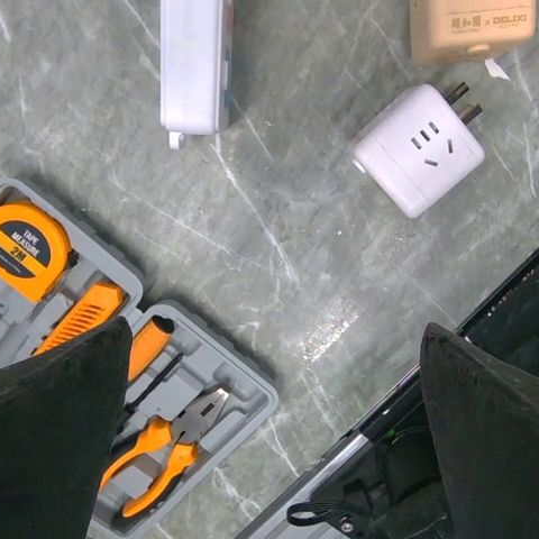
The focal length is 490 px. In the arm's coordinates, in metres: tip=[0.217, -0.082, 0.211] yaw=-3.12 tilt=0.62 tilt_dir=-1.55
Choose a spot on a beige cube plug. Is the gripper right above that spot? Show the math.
Beige cube plug: pixel (463, 28)
Going straight down, the gripper lands at: (289, 220)
Gap right in the picture ≈ 0.093 m
Gap up in the picture ≈ 0.114 m
Picture right, in the arm's axes = (cos(yaw), sin(yaw)) = (cos(-3.12), sin(-3.12)) = (-1.000, -0.022)
Picture up, in the arm's axes = (-sin(yaw), cos(yaw)) = (0.022, -1.000)
Move = gap right * picture right + gap up * picture up = 0.093 * (-1.000, -0.022) + 0.114 * (0.022, -1.000) = (-0.090, -0.116) m
New position = tip + move = (0.217, -0.082) + (-0.090, -0.116) = (0.127, -0.198) m
Length of the move = sqrt((-0.090)^2 + (-0.116)^2) = 0.147 m
Lined up (within 0.02 m)? 0.147 >= 0.02, so no
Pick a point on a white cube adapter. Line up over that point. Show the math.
White cube adapter: pixel (417, 148)
Going straight down, the gripper lands at: (289, 220)
Gap right in the picture ≈ 0.074 m
Gap up in the picture ≈ 0.052 m
Picture right, in the arm's axes = (cos(yaw), sin(yaw)) = (cos(-3.12), sin(-3.12)) = (-1.000, -0.022)
Picture up, in the arm's axes = (-sin(yaw), cos(yaw)) = (0.022, -1.000)
Move = gap right * picture right + gap up * picture up = 0.074 * (-1.000, -0.022) + 0.052 * (0.022, -1.000) = (-0.073, -0.054) m
New position = tip + move = (0.217, -0.082) + (-0.073, -0.054) = (0.144, -0.136) m
Length of the move = sqrt((-0.073)^2 + (-0.054)^2) = 0.091 m
Lined up before moving (within 0.02 m)? 0.091 >= 0.02, so no
